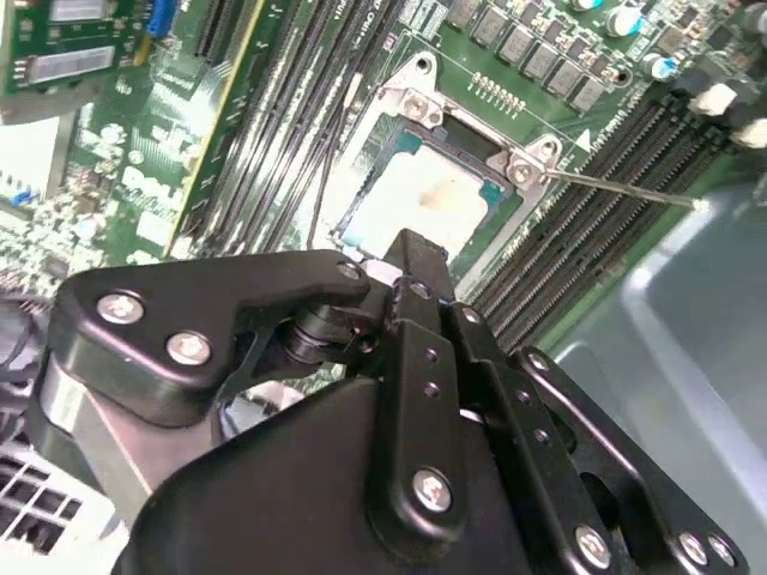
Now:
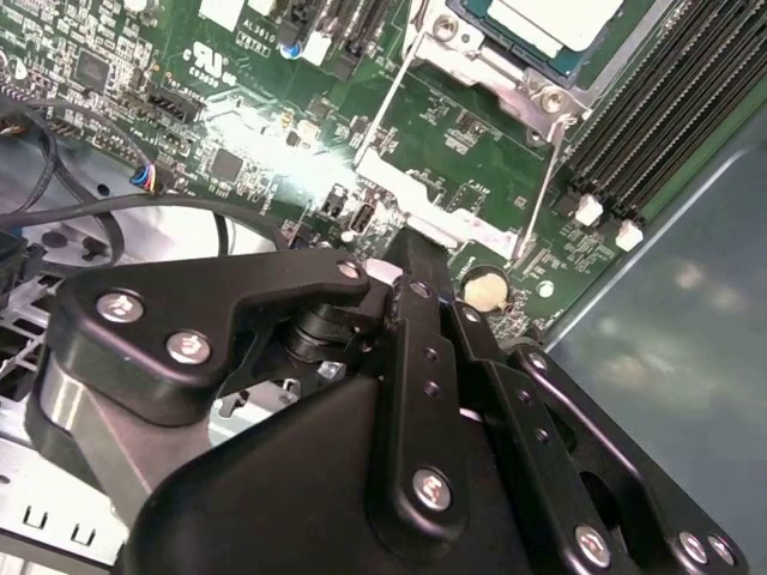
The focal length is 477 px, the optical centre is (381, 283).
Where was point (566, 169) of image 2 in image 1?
hidden
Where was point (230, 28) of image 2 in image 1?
[162, 243]
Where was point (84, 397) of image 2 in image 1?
on the gripper
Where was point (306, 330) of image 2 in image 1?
moved
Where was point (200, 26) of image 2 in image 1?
[139, 241]
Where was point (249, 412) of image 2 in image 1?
hidden
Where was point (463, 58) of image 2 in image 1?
hidden
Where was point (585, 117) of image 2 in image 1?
hidden
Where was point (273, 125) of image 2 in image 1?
hidden
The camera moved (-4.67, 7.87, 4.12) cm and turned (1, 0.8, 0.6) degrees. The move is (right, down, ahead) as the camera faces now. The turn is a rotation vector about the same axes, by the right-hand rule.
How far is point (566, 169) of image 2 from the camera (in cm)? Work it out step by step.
In image 1: hidden, so can't triangulate
Depth by eye: about 18.7 cm
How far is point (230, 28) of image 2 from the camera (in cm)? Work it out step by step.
In image 1: (162, 243)
Lens distortion: small
With the camera's turn undone = (162, 243) rotated by (-1, -0.8, -0.6) degrees = (154, 253)
Disparity in y = 253 - 28 = 225 px
Pixels from centre = 253 - 283 = -30 px
Depth = (focal length * move down - pixels from centre * move ahead) / disparity = (477 * 7.87 - (-30) * 4.12) / 225 = (3753.99 - (-123.6)) / 225 = 3877.59 / 225 = 17.2 cm
